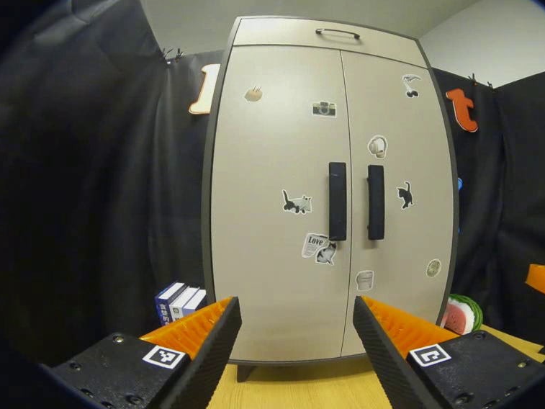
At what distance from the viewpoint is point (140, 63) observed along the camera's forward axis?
0.622m

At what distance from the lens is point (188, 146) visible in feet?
2.826

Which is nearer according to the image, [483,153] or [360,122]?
[360,122]

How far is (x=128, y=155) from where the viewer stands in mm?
719

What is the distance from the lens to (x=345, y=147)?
39.0cm

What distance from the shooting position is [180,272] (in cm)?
85.6

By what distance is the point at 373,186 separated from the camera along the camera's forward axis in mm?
356

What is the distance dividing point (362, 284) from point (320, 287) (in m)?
0.081

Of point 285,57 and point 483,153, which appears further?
point 483,153

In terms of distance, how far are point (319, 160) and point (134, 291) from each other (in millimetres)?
806

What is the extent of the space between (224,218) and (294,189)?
5.27 inches

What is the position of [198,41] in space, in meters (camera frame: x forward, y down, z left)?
(0.889, -0.976, 0.430)

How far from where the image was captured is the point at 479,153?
2.277 ft

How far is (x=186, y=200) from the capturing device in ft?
2.831

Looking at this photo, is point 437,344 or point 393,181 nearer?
point 437,344

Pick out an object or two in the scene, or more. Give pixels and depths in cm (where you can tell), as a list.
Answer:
- wooden table (296,405)
- shoe cabinet (329,189): 36.0 cm
- watermelon slice (461,313): 46.4 cm

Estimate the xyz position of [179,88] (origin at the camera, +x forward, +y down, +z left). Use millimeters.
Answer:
(866, -587, 438)

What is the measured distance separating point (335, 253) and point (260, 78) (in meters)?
0.408
